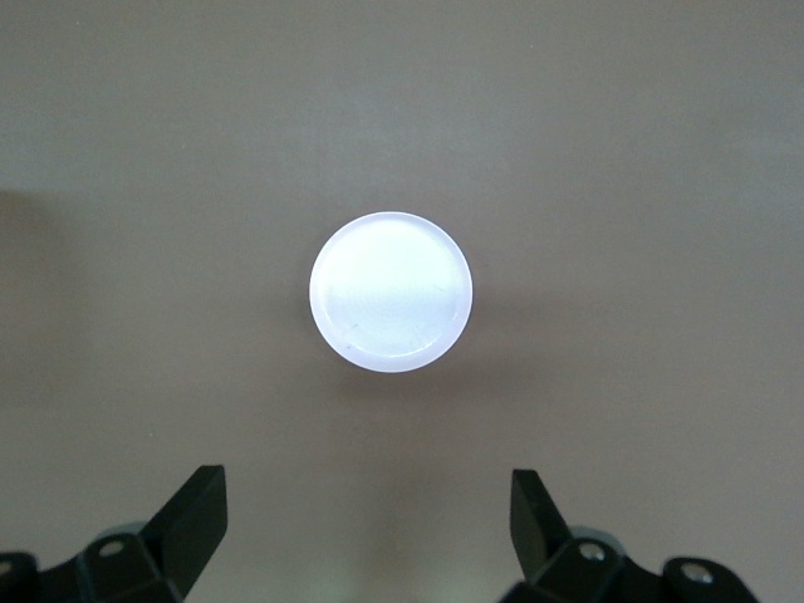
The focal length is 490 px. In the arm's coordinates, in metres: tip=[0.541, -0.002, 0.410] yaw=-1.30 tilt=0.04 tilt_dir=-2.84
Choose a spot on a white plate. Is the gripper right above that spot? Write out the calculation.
White plate: at (392, 279)
Spot straight below the gripper: (392, 301)
Gap right in the picture ≈ 0.001 m
Gap up in the picture ≈ 0.026 m
Picture right, in the arm's axes = (cos(yaw), sin(yaw)) = (cos(-1.30), sin(-1.30)) = (0.267, -0.964)
Picture up, in the arm's axes = (-sin(yaw), cos(yaw)) = (0.964, 0.267)
Move = gap right × picture right + gap up × picture up = 0.001 × (0.267, -0.964) + 0.026 × (0.964, 0.267) = (0.025, 0.006) m
New position = tip + move = (0.541, -0.002) + (0.025, 0.006) = (0.566, 0.004) m
Length of the move = √(0.025² + 0.006²) = 0.026 m
Lined up (within 0.02 m)? 0.026 ≥ 0.02, so no
